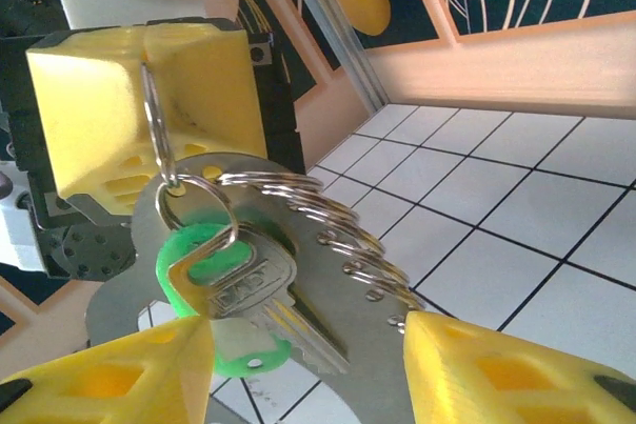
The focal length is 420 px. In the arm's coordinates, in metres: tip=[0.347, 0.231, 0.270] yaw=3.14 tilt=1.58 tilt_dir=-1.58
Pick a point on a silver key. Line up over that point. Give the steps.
Silver key: pixel (253, 294)
Going straight down, the gripper lands at: (365, 407)
Offset right in the image ≈ -0.008 m
Offset up in the image ≈ 0.007 m
Image right, in the arm's axes = (cos(yaw), sin(yaw)) = (cos(3.14), sin(3.14)) = (-1.000, 0.002)
Image up, in the arm's axes = (-sin(yaw), cos(yaw)) = (-0.002, -1.000)
Move = offset right × image right + offset up × image up = -0.008 × (-1.000, 0.002) + 0.007 × (-0.002, -1.000) = (0.008, -0.007) m
Target = tip + move = (0.347, 0.231) + (0.008, -0.007) = (0.355, 0.224) m
Distance to move = √(0.008² + (-0.007)²) = 0.011 m
Already lined up (within 0.02 m)? 0.011 < 0.02, so yes
